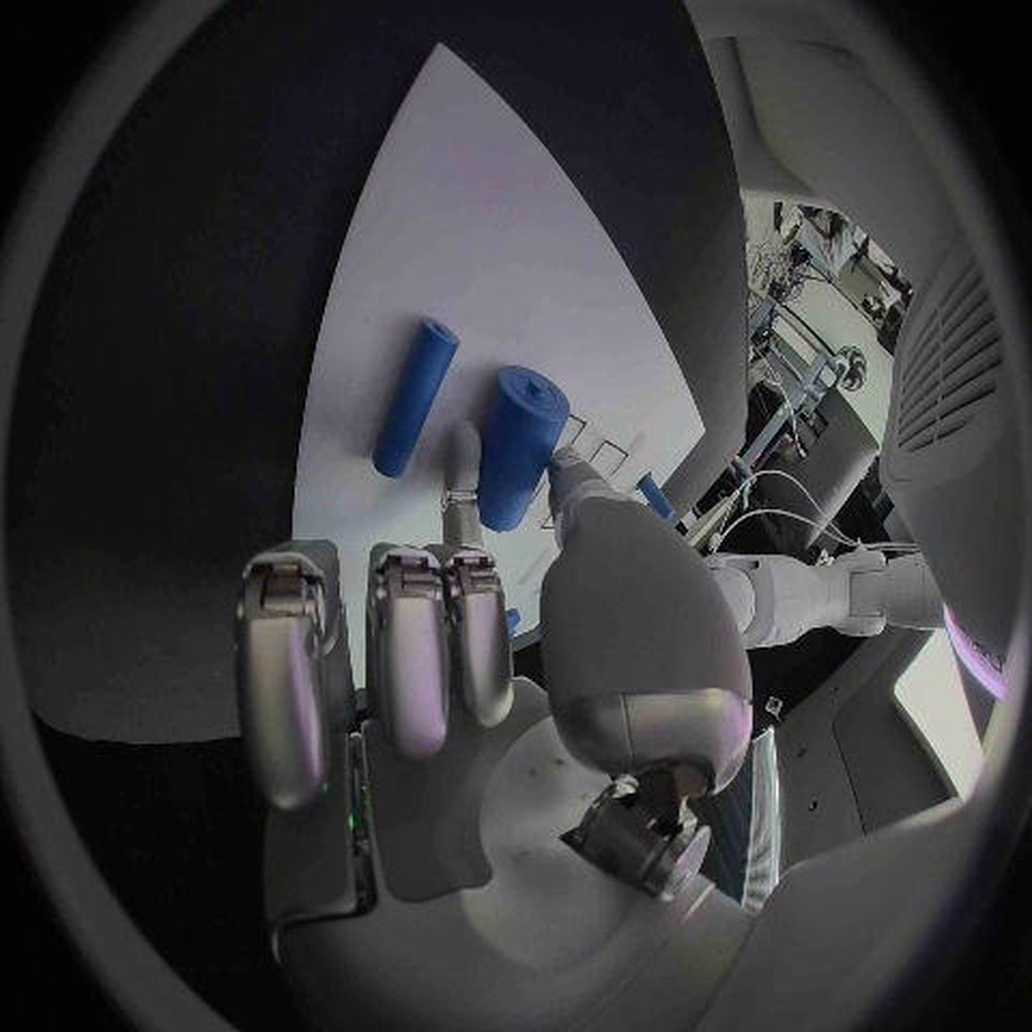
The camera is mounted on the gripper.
I'd like to know the width of the thinner blue peg. Answer in cm. Tell me briefly. I'd put it at 1.4 cm.
How long is the thinner blue peg please? Answer in cm. Tell me briefly. Roughly 5.0 cm at its longest.
Estimate the distance between the camera and the thinner blue peg. Answer in cm. Tell me briefly. Approximately 9.3 cm.
The thick blue cylinder — depth? Answer in cm. Tell me briefly. Roughly 11.5 cm.
Give the 3D distance separating the thick blue cylinder and the thinner blue peg. Answer in cm. Tell me briefly. Best guess: 4.3 cm.
